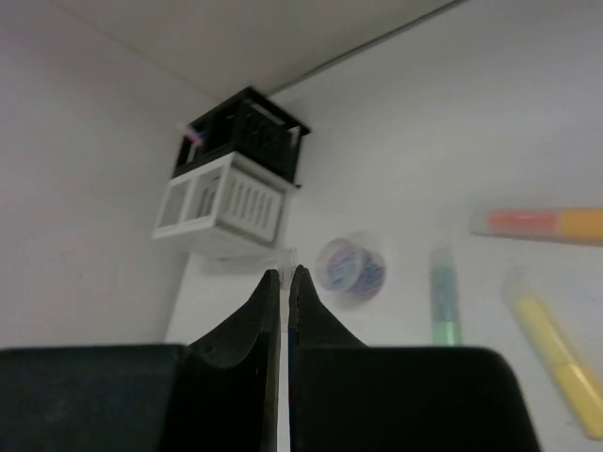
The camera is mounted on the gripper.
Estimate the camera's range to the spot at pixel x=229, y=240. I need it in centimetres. About 51.5cm.
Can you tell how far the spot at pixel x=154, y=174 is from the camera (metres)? About 0.769m.
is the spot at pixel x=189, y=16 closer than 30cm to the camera No.
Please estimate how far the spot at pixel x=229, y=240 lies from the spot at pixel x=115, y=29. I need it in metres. About 0.510m.
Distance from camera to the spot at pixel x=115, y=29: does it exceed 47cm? Yes.
